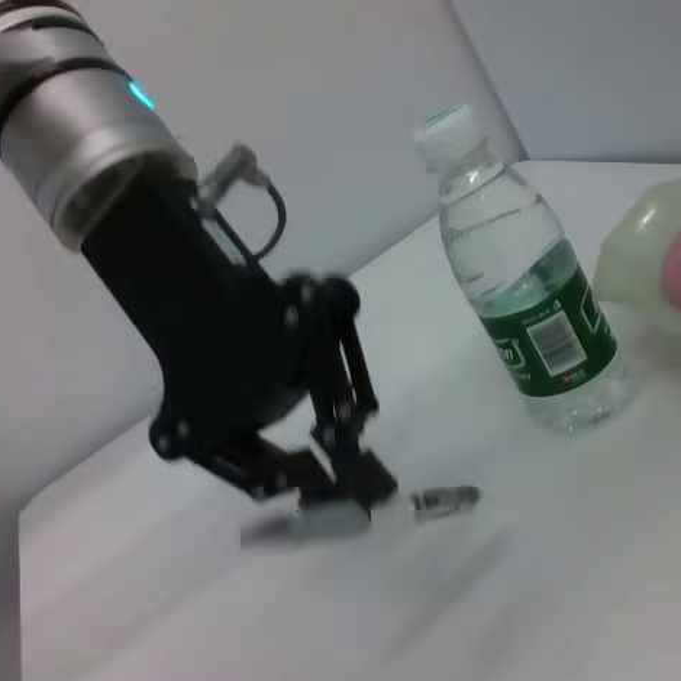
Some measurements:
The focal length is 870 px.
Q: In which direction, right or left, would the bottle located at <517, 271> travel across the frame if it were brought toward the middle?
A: left
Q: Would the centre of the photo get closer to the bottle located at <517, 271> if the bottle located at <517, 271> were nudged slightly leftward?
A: yes
